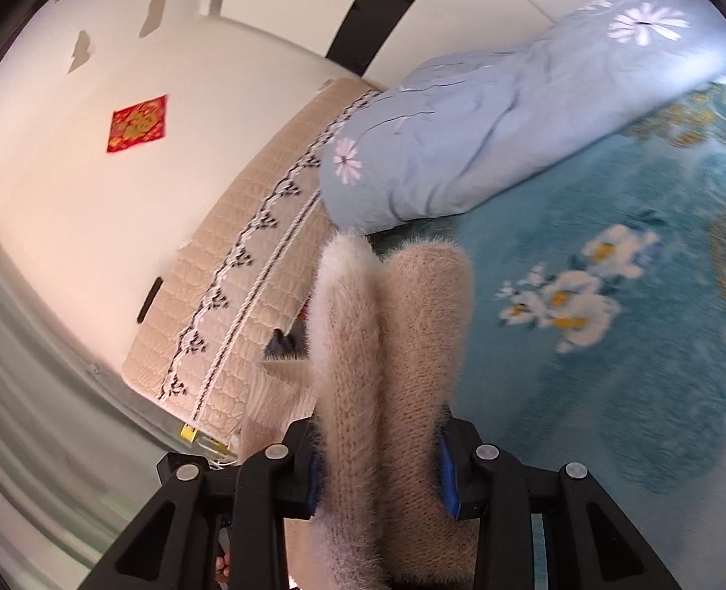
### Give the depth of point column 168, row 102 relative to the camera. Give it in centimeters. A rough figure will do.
Point column 168, row 102 sits 111 centimeters from the camera.

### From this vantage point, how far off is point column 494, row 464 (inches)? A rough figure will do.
Point column 494, row 464 lies at roughly 3 inches from the camera.

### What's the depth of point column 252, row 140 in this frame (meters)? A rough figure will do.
The distance between the lens and point column 252, row 140 is 1.24 meters.

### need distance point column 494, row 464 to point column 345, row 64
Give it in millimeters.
Between point column 494, row 464 and point column 345, row 64, the distance is 2078 millimeters.

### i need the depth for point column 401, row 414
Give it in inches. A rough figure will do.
Point column 401, row 414 appears at a camera distance of 4 inches.

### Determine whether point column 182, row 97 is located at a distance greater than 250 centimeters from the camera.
no

